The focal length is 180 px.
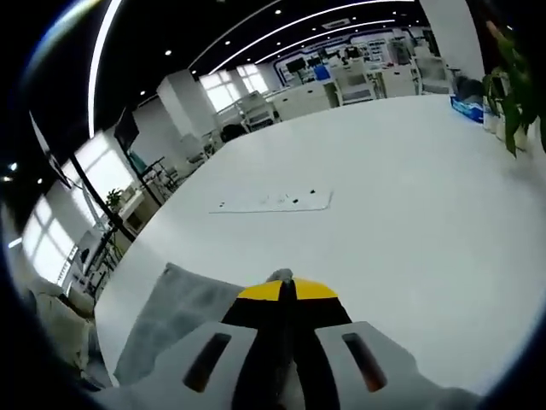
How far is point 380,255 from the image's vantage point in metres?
0.171

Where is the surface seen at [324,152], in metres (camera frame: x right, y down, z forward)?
(0.100, -0.111, 0.408)

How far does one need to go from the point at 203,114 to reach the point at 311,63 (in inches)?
145.70

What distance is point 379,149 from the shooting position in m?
0.323

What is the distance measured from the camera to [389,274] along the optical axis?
0.491ft

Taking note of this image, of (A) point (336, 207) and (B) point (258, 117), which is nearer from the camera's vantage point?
(A) point (336, 207)

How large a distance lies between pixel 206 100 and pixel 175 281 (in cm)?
537.4

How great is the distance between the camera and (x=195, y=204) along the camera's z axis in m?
0.507

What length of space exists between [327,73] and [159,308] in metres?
3.369

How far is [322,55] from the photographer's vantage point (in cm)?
416.2

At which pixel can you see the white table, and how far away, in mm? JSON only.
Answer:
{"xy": [409, 188], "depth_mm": 217}

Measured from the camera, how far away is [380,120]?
42.5 cm

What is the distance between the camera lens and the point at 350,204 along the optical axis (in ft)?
0.821

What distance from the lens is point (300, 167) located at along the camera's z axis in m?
0.398

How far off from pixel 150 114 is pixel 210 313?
5.524 metres

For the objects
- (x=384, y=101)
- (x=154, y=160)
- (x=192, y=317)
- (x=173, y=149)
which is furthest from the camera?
(x=173, y=149)

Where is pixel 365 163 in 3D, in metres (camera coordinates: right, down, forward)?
(0.157, -0.067, 0.310)

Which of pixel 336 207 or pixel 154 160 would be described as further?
pixel 154 160
